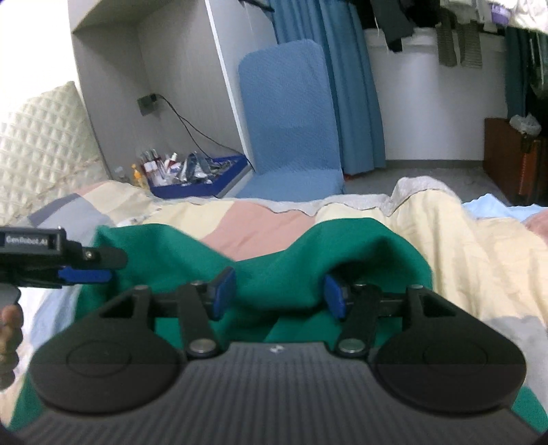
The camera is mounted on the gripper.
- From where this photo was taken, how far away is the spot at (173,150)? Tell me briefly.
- Roughly 120.5cm.
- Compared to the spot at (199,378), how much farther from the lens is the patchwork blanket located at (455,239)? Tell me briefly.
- The patchwork blanket located at (455,239) is farther by 18.6cm.
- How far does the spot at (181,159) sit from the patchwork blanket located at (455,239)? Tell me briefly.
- They're about 122.9cm apart.
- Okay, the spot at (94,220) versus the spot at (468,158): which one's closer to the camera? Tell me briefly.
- The closer one is the spot at (94,220).
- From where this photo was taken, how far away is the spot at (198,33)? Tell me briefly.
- It's 86.0cm away.
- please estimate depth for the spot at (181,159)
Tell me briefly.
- 120.5cm.
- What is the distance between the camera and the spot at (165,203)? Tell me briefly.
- 57.3cm or so.
